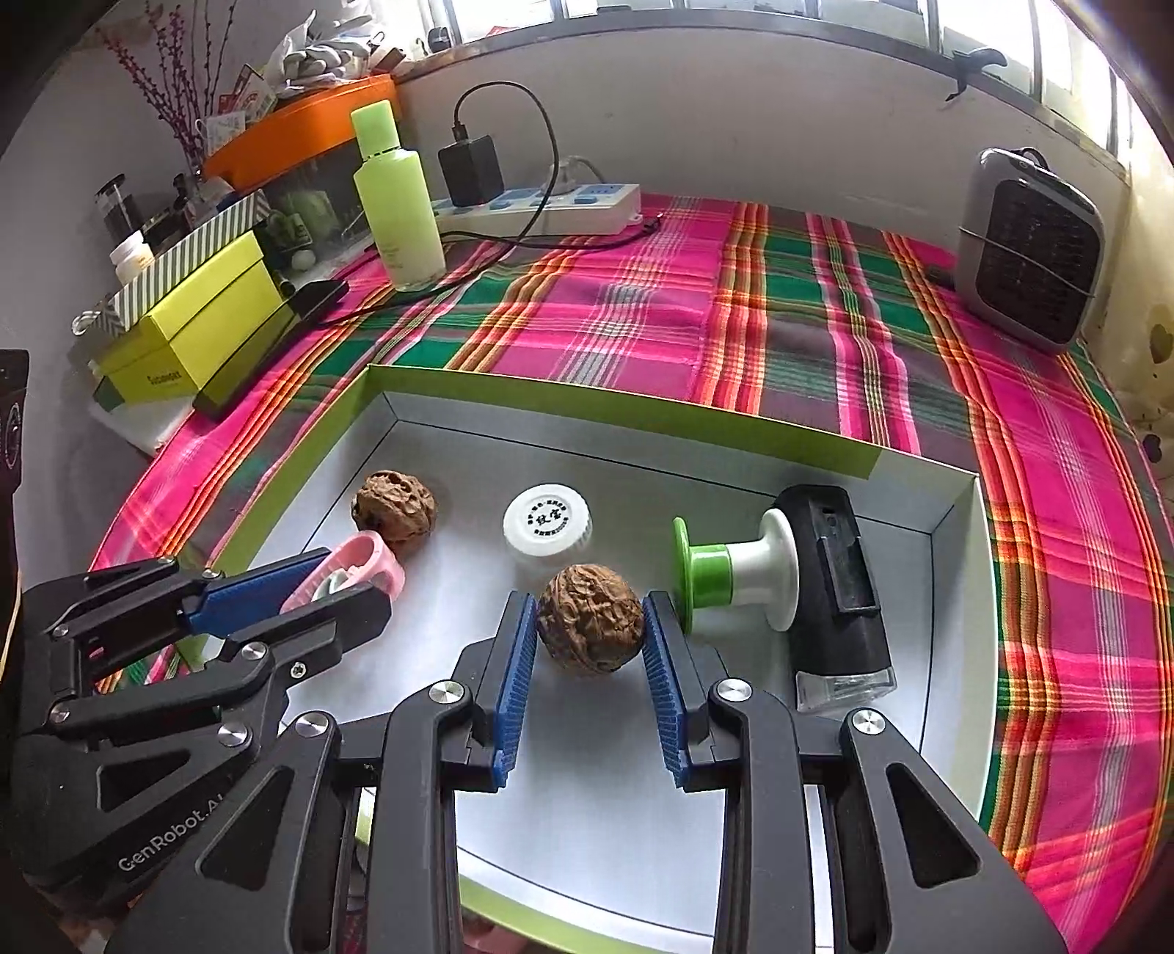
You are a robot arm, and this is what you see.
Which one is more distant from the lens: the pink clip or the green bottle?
green bottle
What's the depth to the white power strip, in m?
0.311
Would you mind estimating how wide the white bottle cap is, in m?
0.027
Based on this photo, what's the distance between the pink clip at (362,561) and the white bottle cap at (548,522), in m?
0.066
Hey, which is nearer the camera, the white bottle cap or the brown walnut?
brown walnut
